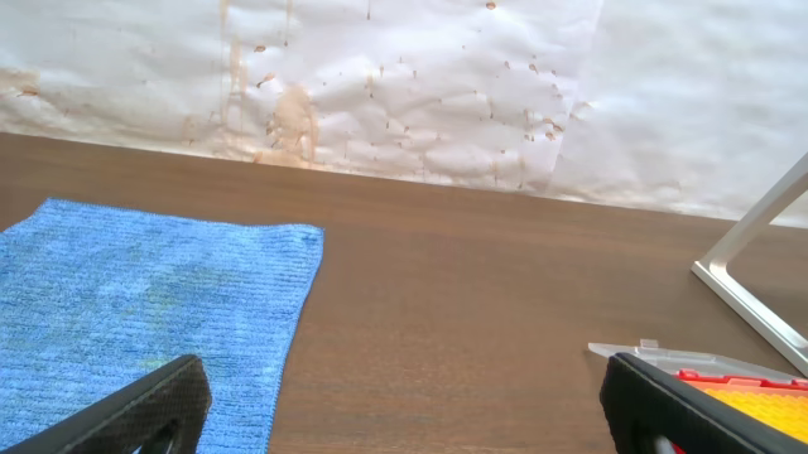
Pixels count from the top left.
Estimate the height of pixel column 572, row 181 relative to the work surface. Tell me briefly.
Its height is 3.0 centimeters.
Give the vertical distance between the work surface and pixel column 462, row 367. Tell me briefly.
It's 0.0 centimeters up.
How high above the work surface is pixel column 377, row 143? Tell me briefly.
Its height is 4.9 centimeters.
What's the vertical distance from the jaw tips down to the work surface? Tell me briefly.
I'd estimate 16.8 centimeters.
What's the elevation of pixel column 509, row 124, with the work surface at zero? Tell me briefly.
Its height is 10.2 centimeters.
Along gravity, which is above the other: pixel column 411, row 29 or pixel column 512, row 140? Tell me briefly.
Pixel column 411, row 29 is higher.
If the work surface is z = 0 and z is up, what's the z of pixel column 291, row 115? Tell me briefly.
Its height is 7.4 centimeters.
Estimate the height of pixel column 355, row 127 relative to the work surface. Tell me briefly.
It's 6.8 centimeters up.
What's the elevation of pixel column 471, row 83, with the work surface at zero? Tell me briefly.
Its height is 14.9 centimeters.
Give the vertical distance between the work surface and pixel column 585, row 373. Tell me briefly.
Its height is 0.0 centimeters.
